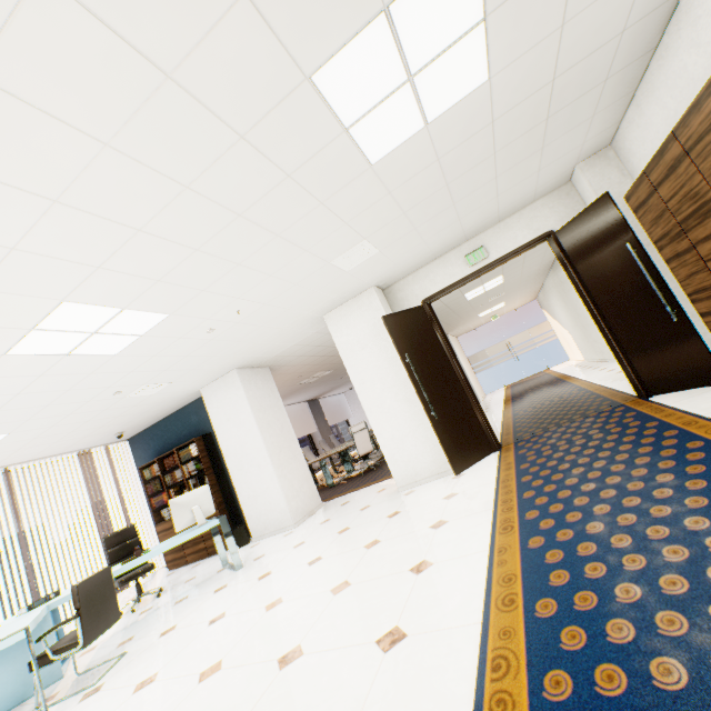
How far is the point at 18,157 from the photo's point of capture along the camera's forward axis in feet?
5.68

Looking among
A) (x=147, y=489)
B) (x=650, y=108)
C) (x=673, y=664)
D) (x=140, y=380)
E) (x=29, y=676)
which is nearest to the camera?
(x=673, y=664)

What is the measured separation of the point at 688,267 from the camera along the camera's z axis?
3.27 m

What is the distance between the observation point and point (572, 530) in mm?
2277

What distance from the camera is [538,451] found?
4262mm

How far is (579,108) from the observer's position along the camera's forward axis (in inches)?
131

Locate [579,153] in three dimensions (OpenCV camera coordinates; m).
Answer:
(2.65, -2.39, 4.21)

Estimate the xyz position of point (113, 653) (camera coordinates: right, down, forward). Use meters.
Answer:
(-2.59, 3.20, 3.81)

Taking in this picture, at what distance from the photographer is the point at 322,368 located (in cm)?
1019

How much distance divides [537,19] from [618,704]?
343 cm

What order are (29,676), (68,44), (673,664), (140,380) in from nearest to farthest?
(673,664) → (68,44) → (29,676) → (140,380)

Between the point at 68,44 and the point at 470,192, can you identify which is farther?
the point at 470,192

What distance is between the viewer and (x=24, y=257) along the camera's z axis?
2299 millimetres

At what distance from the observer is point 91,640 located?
3314 mm

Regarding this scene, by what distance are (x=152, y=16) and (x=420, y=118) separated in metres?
1.77

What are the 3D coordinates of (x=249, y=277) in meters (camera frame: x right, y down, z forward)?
(-1.11, -0.82, 3.71)

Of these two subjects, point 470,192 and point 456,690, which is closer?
point 456,690

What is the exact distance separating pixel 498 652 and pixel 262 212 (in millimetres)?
3100

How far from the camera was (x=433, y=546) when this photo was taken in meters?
2.97

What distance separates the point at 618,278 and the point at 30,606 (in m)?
7.84

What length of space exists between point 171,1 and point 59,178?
1.09m

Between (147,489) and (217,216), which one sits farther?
(147,489)

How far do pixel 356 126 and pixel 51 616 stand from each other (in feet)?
20.9
